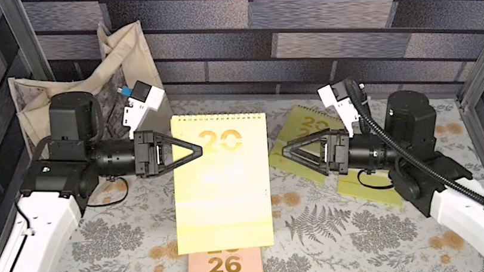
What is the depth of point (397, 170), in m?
0.63
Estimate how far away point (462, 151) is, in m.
1.12
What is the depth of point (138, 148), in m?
0.61
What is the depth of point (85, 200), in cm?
57.7
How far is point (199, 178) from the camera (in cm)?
67.2
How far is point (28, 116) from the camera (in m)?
0.81
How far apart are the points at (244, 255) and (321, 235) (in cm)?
18.7
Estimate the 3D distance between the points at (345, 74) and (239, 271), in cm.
64.7
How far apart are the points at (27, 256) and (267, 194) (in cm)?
34.8
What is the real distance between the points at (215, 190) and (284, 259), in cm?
34.0
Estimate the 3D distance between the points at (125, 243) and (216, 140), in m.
0.42
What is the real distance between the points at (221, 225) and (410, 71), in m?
0.81
